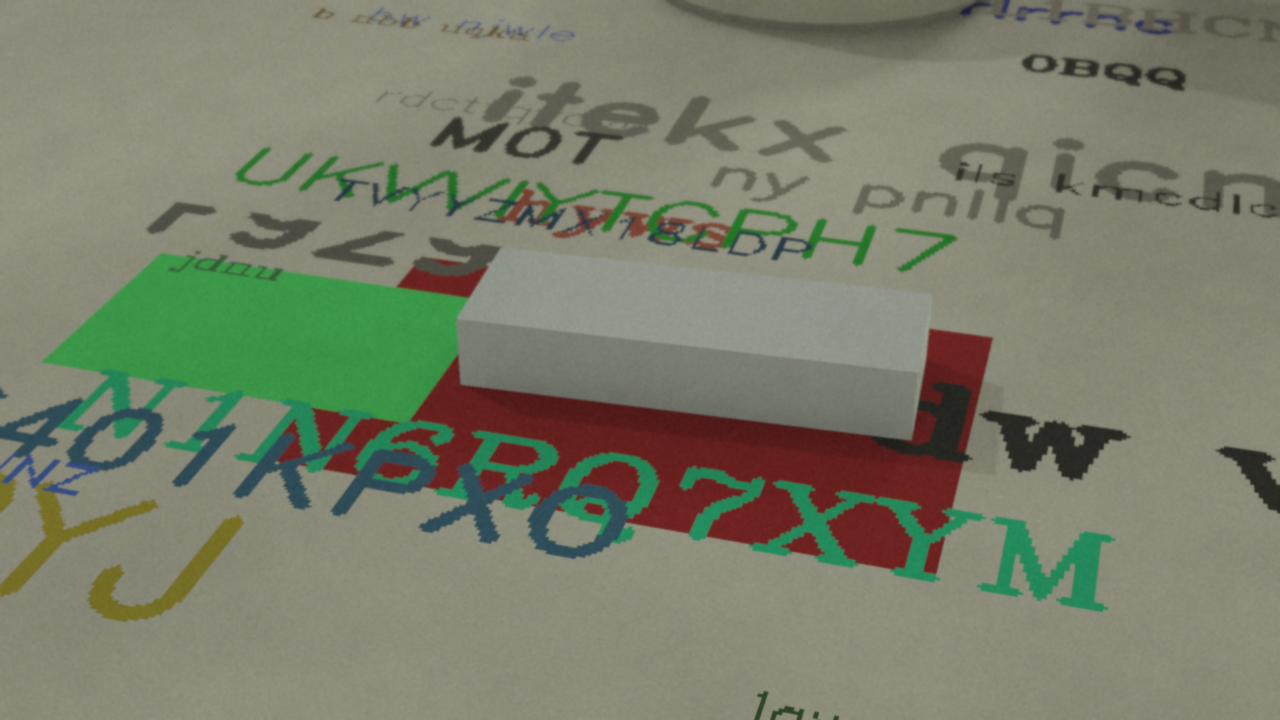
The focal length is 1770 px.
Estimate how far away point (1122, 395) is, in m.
0.339
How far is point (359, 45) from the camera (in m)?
0.492
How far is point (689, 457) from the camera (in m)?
0.322
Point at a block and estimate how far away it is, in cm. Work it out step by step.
Location: (698, 341)
Opposite edges: (457, 317), (923, 367)
Apparent size = sqrt((923 - 457)^2 + (367 - 317)^2) = 469 px
True size ≈ 8.8 cm
Distance from the camera = focal length * true size / apparent size = 1770 * 8.8 / 469 = 33.2 cm
